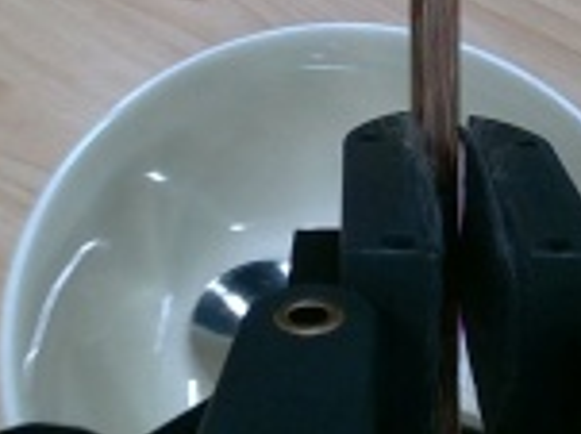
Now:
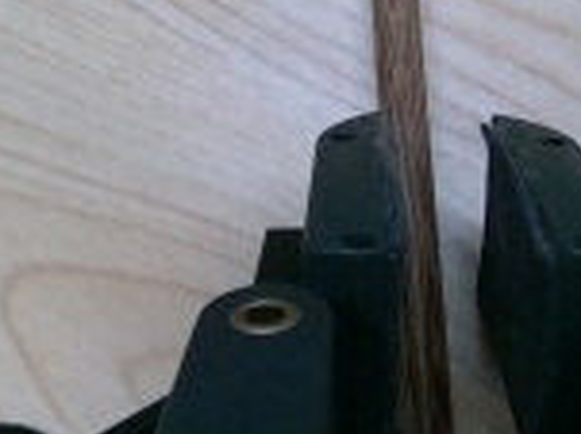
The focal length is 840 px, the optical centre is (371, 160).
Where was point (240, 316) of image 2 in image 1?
on the gripper
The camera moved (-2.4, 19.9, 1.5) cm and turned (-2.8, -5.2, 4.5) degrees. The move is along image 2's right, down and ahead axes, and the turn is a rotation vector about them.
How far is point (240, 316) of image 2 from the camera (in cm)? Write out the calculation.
Same point in image 1: it moves with the camera, so can't triangulate
Depth ≈ 7.0 cm
